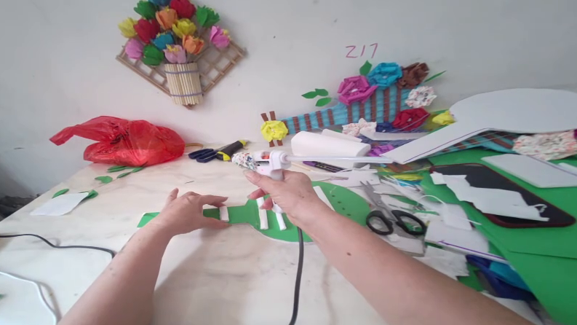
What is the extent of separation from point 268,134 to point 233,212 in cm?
33.6

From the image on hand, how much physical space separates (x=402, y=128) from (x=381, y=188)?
294mm

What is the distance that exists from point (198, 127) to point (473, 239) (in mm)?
655

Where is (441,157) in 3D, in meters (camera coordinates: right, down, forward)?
(0.274, -0.005, 0.519)

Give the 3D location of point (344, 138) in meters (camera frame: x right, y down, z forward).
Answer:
(0.104, -0.059, 0.515)

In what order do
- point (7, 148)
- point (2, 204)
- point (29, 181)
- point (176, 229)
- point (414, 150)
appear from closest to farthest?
point (176, 229) < point (414, 150) < point (7, 148) < point (29, 181) < point (2, 204)

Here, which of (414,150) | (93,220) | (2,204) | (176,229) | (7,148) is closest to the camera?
(176,229)

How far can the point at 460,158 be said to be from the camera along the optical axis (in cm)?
51.1

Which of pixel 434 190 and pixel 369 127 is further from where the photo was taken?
pixel 369 127

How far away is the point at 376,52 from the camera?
59.7 cm

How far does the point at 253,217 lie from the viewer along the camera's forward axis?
1.176 feet

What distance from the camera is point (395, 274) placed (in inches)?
7.98

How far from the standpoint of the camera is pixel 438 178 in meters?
0.430

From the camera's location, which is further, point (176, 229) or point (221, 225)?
point (221, 225)

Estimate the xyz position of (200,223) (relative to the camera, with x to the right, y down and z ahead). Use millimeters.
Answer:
(-121, 112, 289)

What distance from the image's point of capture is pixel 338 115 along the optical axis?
2.146 feet

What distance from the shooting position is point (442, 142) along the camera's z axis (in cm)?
49.8

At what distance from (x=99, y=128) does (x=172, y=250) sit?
1.737ft

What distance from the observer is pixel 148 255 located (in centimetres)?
20.5

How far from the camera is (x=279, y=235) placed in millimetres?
326

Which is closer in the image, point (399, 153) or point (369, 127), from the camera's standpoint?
point (399, 153)

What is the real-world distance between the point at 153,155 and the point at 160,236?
0.393m

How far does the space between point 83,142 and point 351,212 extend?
80.5 centimetres
